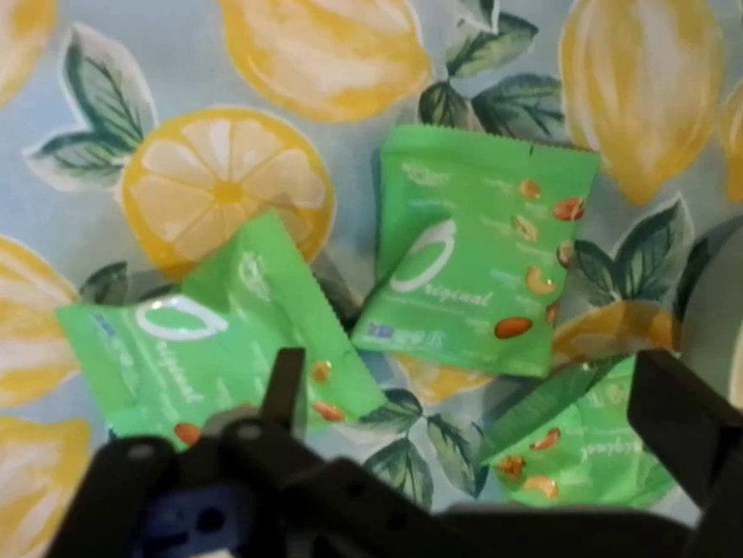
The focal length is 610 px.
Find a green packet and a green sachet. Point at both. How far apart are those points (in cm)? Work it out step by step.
Green packet: pixel (483, 192), depth ≈ 23.4 cm
Green sachet: pixel (568, 456), depth ≈ 23.4 cm
Gap in the image plane ≈ 10.6 cm
Depth gap = 23.4 - 23.4 = 0.0 cm
Distance = √(gap in the image plane² + depth gap²) = √(10.6² + 0.0²) = 10.6 cm
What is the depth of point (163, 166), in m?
0.233
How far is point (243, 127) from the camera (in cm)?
23.2
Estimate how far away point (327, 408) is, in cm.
23.6
